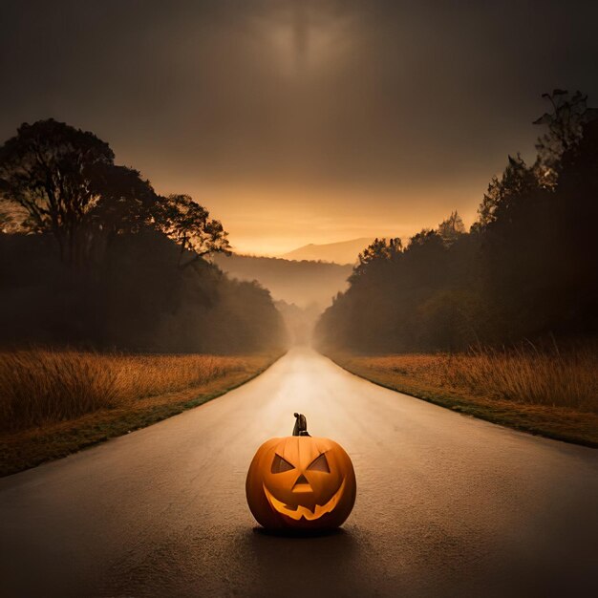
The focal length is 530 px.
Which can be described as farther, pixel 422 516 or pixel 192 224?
pixel 192 224

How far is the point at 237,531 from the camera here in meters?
5.55

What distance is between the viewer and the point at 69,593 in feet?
13.4

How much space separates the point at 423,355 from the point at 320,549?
39004 millimetres

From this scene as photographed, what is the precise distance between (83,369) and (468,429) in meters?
11.0

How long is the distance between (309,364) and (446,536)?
142ft

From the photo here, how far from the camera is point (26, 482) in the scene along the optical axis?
7.89 meters

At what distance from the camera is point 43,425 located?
1329cm

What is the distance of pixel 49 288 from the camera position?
43281mm

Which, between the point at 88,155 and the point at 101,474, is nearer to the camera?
the point at 101,474

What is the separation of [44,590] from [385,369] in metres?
33.7

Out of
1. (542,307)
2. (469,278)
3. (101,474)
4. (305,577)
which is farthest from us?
(469,278)

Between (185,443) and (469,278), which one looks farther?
(469,278)

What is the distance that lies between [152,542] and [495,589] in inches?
125

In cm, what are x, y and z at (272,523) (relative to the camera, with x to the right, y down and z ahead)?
(-27, 229, 540)

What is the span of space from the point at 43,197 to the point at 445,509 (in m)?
39.7

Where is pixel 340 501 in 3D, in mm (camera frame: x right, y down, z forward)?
(414, 2011, 5273)

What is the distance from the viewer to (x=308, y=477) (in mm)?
5184

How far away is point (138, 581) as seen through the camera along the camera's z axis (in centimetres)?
431

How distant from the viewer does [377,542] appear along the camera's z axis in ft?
17.1

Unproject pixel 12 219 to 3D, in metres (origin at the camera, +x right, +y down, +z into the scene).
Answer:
(-21.62, -6.03, 40.03)

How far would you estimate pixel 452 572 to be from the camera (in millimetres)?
4473

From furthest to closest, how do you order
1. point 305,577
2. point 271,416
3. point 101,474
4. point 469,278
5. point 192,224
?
1. point 469,278
2. point 192,224
3. point 271,416
4. point 101,474
5. point 305,577
